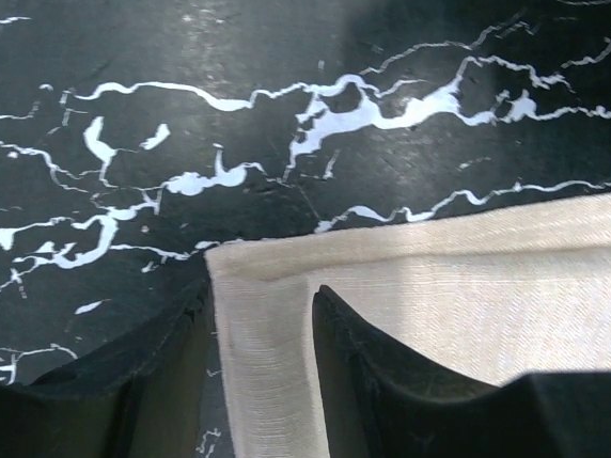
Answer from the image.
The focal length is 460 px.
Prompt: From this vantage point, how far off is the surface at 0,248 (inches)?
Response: Around 6.3 inches

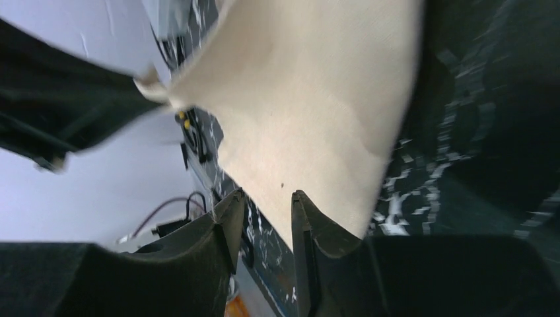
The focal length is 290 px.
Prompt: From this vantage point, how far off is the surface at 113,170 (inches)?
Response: Around 27.5 inches

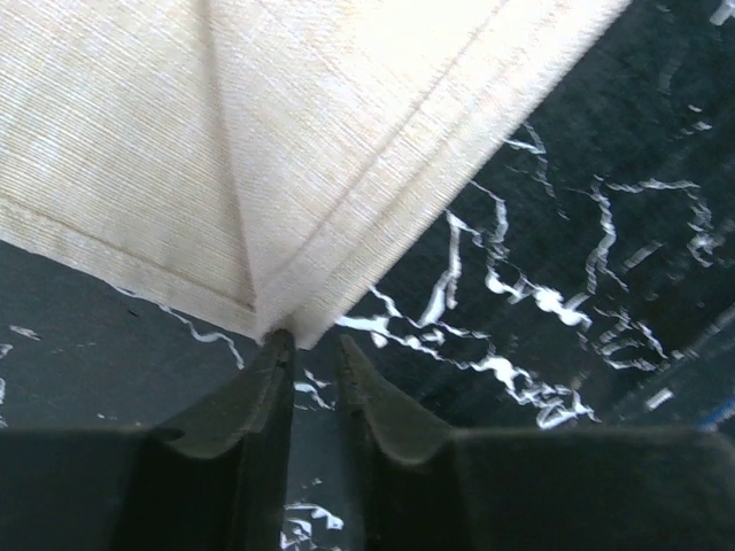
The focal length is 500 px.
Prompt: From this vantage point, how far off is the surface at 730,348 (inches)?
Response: Around 9.8 inches

